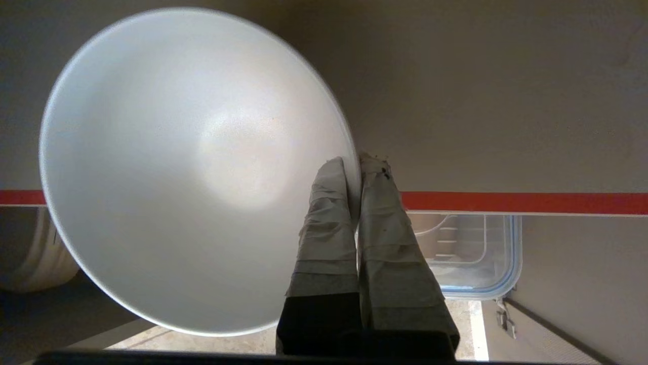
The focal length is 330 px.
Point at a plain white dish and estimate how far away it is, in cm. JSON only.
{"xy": [194, 130], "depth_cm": 16.1}
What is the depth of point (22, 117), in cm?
21.6
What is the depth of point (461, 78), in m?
0.17
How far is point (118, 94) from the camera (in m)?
0.13
